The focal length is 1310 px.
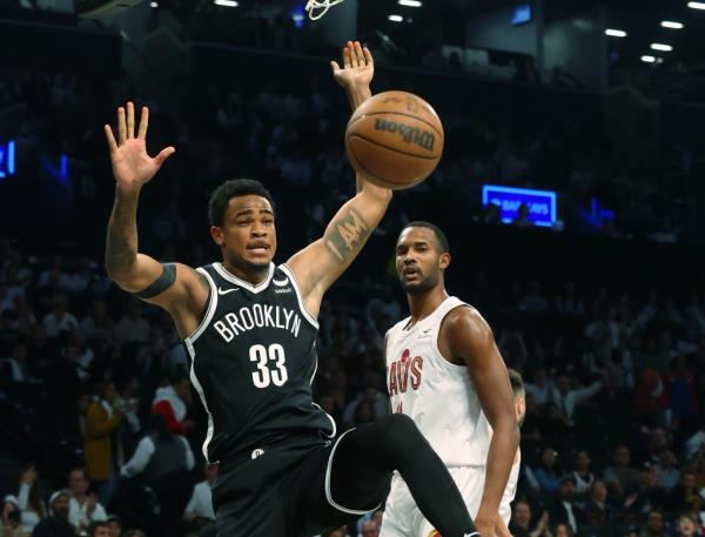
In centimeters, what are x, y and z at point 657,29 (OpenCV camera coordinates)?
(748, -585, 3219)

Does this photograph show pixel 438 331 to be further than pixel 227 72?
No

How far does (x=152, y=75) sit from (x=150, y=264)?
18.6m

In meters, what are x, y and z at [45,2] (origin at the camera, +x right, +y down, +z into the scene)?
(-5.52, -4.77, 23.59)

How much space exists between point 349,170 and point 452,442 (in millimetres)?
14571

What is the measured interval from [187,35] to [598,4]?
429 inches

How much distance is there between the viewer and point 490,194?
856 inches

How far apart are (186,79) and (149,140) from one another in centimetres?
462

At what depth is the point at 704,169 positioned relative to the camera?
2564cm

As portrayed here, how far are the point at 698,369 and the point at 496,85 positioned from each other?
1035 centimetres

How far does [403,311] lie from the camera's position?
17469 millimetres

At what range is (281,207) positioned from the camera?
1836 centimetres

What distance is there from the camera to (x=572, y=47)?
1175 inches

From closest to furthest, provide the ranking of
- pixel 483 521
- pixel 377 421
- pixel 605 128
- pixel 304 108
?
pixel 377 421 → pixel 483 521 → pixel 304 108 → pixel 605 128

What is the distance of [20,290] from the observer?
14.0 metres

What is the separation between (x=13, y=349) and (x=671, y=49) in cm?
2406

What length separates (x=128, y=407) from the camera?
12383mm

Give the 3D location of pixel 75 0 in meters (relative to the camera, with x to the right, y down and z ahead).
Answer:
(-2.80, -2.71, 13.30)

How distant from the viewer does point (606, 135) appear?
2723 centimetres

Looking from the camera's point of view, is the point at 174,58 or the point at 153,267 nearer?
the point at 153,267

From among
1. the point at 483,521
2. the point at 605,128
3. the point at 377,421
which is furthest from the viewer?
the point at 605,128

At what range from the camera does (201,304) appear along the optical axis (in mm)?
5188

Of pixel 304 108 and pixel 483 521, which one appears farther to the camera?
pixel 304 108
